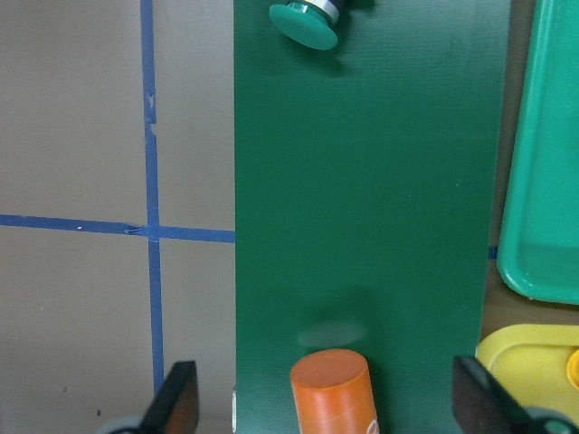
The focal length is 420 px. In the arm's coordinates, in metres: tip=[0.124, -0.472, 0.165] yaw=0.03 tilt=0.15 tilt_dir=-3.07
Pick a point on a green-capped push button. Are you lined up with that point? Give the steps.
Green-capped push button: at (300, 22)
Spot straight below the gripper: (335, 291)
Gap right in the image ≈ -0.015 m
Gap up in the image ≈ 0.153 m
Image right, in the arm's axes = (cos(yaw), sin(yaw)) = (cos(0.03), sin(0.03)) = (1.000, 0.030)
Image up, in the arm's axes = (-sin(yaw), cos(yaw)) = (-0.030, 1.000)
Move = gap right × image right + gap up × image up = -0.015 × (1.000, 0.030) + 0.153 × (-0.030, 1.000) = (-0.020, 0.153) m
New position = tip + move = (0.124, -0.472) + (-0.020, 0.153) = (0.104, -0.319) m
Length of the move = √((-0.020)² + 0.153²) = 0.154 m
Lined up (within 0.02 m)? 0.154 ≥ 0.02, so no
